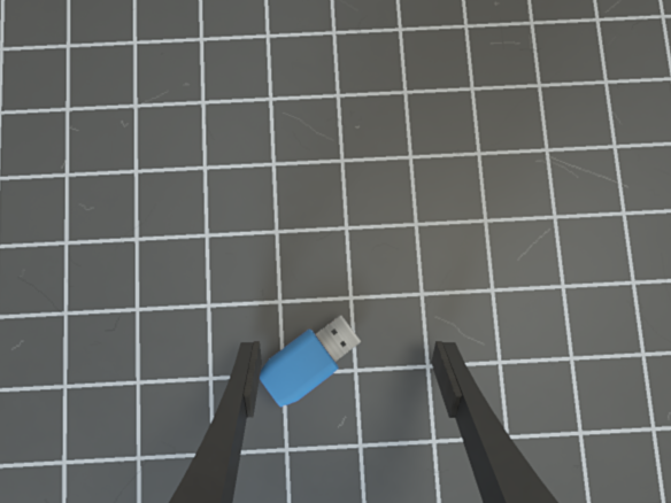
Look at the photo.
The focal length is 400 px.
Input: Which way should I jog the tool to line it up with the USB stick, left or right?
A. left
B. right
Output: A
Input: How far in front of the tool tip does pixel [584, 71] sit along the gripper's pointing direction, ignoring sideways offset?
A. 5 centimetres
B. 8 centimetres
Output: B
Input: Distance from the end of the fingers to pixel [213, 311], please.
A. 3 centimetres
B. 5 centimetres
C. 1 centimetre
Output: B
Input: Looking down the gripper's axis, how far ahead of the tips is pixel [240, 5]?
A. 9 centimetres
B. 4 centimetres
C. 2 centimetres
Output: A
